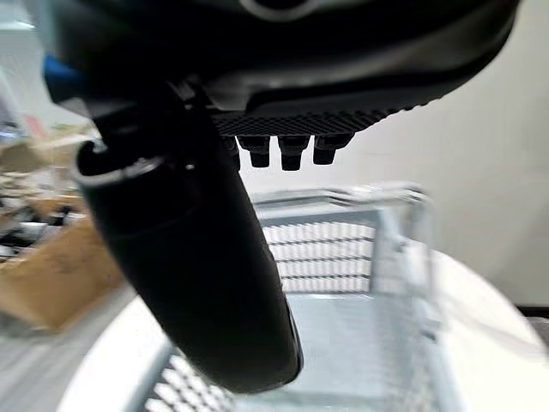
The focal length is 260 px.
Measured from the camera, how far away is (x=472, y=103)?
0.544m

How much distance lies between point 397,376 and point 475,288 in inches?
9.07

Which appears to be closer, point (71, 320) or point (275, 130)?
point (275, 130)

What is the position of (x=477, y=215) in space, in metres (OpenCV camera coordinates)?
(0.524, 0.003, 0.664)

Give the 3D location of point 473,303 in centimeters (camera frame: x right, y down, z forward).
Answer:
(34.1, 15.2, 44.1)

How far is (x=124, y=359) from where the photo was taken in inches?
20.02

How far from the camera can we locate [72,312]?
1.136m

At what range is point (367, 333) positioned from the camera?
1.395 feet

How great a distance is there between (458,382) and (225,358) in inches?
16.99

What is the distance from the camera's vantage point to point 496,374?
1.128ft

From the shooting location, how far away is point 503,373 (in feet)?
1.120

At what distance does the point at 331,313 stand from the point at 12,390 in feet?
4.351

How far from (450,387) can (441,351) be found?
0.032m

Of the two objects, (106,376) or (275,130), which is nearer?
(275,130)

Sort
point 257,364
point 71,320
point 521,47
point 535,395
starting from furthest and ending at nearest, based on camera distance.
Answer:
point 71,320 → point 521,47 → point 535,395 → point 257,364

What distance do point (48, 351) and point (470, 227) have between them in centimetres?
164.6

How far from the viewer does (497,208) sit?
64.4cm

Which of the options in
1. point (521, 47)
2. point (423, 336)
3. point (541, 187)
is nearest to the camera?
point (423, 336)

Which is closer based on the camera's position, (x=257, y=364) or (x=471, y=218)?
(x=257, y=364)

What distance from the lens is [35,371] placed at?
1027mm

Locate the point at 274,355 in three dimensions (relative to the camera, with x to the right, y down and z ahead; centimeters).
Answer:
(0.0, 3.5, 6.5)

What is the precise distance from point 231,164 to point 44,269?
137.5cm

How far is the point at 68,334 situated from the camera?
1.162 metres
